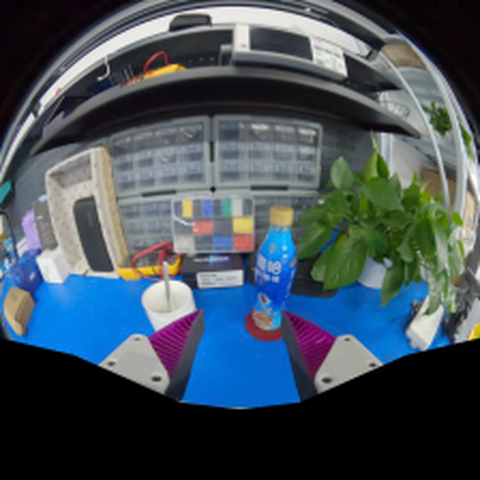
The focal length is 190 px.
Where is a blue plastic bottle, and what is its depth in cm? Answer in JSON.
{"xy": [275, 268], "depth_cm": 24.2}
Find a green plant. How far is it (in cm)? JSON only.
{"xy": [373, 217], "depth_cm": 30.0}
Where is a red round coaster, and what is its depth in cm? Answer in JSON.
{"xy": [266, 335], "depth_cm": 30.2}
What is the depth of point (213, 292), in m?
0.406
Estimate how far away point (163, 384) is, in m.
0.055
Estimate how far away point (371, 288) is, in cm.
38.9
